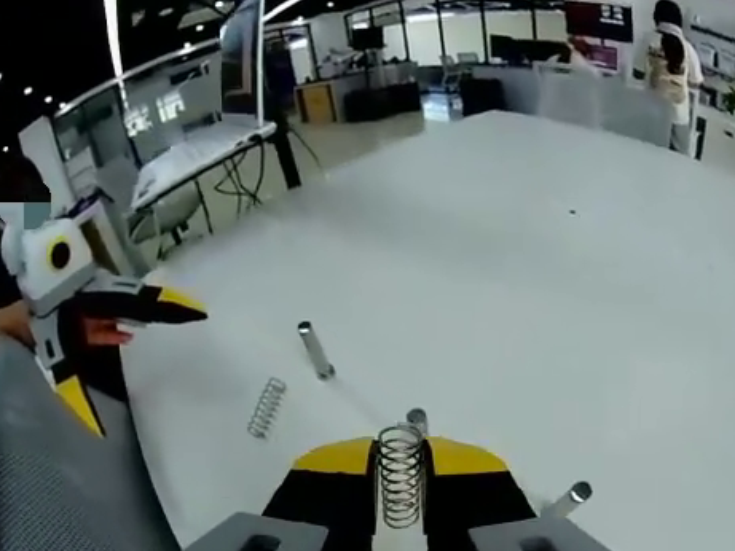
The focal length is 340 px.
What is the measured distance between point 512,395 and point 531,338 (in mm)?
63

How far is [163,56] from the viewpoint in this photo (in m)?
3.945

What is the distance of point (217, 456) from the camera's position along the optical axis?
231 millimetres

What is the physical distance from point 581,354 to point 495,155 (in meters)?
0.528

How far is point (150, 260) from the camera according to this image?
2238mm

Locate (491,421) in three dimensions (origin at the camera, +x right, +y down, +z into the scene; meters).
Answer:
(0.089, 0.105, 0.216)

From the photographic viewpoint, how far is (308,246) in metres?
0.469

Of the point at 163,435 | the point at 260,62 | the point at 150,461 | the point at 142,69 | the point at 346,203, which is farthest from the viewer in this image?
the point at 142,69

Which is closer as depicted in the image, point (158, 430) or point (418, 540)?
point (418, 540)

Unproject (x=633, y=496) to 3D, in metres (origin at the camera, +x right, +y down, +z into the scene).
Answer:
(0.174, 0.145, 0.133)

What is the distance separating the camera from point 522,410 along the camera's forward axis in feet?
0.710

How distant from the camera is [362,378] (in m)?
0.273

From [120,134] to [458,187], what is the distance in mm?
5935

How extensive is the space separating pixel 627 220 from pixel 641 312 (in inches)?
8.12

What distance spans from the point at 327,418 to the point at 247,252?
12.85 inches

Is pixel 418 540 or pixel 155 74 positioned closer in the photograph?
pixel 418 540

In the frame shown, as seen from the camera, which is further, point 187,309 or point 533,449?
point 187,309

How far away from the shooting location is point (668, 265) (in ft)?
0.960

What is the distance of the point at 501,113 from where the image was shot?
1.003 meters

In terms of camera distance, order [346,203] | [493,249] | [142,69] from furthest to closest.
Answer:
[142,69]
[346,203]
[493,249]

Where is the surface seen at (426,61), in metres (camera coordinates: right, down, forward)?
(0.921, -3.600, 4.777)

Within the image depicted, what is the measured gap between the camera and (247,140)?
0.486 m

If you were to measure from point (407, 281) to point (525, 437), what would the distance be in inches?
8.19
